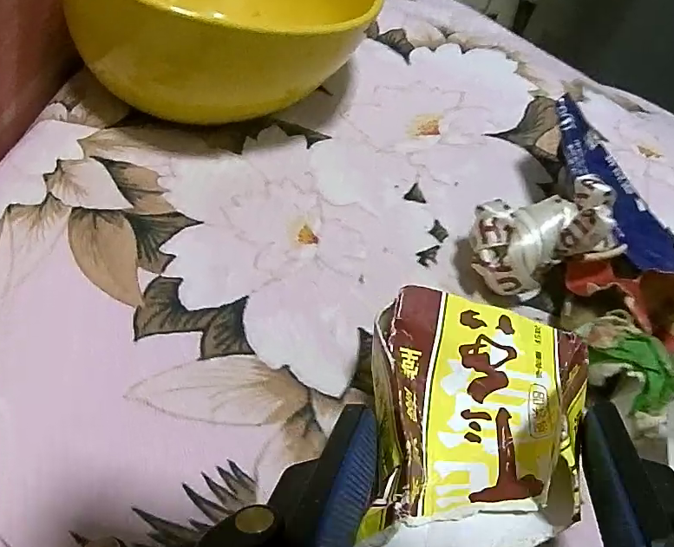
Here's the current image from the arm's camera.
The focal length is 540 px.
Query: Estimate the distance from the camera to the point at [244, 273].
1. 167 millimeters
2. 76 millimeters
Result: 1. 167 millimeters
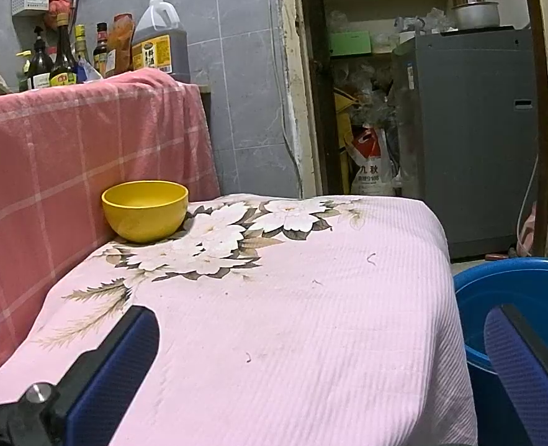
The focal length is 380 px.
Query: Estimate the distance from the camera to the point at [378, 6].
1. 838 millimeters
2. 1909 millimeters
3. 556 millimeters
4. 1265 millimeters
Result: 2. 1909 millimeters
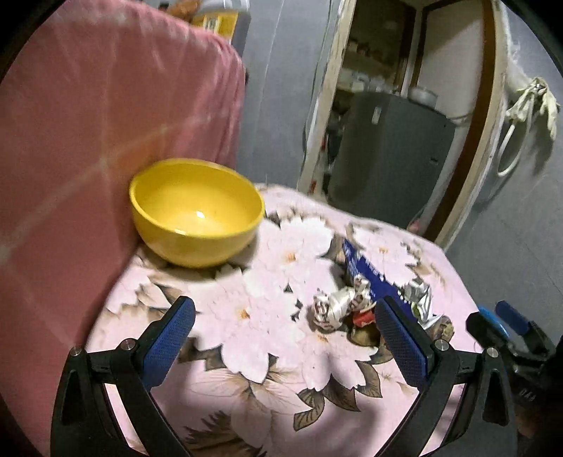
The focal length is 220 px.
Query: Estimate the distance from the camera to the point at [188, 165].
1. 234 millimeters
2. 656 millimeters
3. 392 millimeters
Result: 1. 234 millimeters
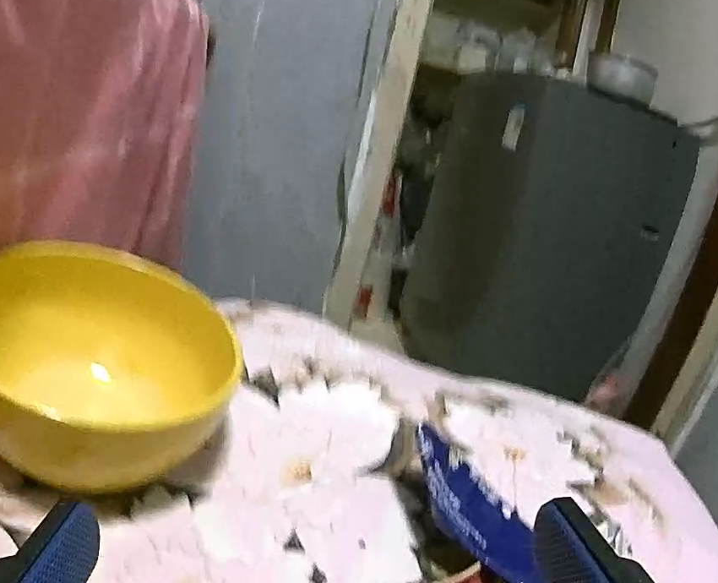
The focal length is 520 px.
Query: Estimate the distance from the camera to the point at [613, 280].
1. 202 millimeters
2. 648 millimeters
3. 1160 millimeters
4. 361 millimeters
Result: 3. 1160 millimeters
